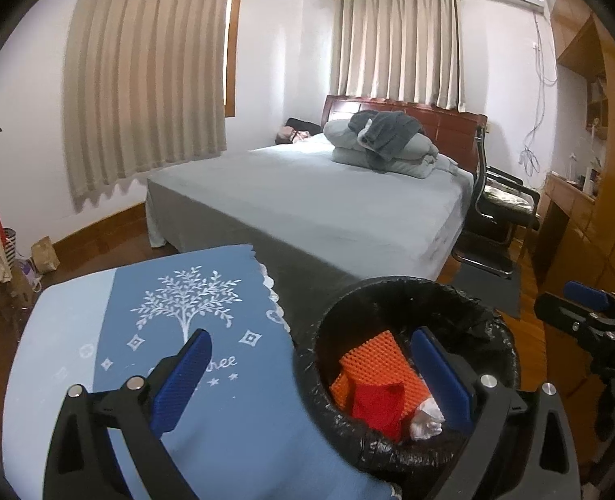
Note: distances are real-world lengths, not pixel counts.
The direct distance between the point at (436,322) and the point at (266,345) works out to 0.31 m.
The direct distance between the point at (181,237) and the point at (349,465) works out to 1.38 m.
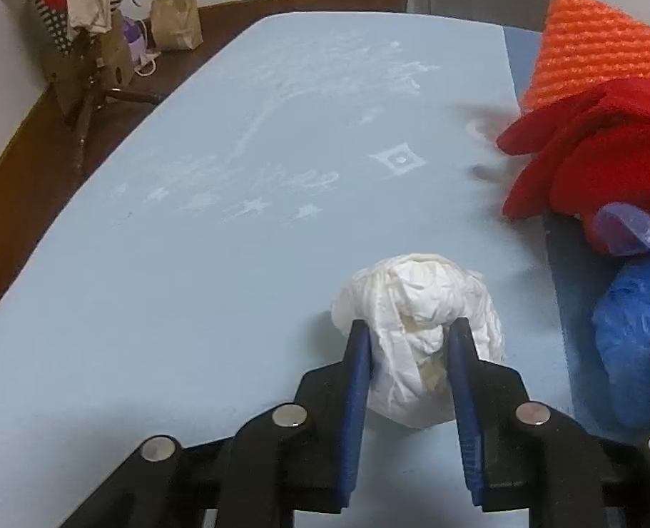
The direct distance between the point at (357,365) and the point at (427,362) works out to 0.02 m.
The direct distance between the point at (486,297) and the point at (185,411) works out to 0.11 m.
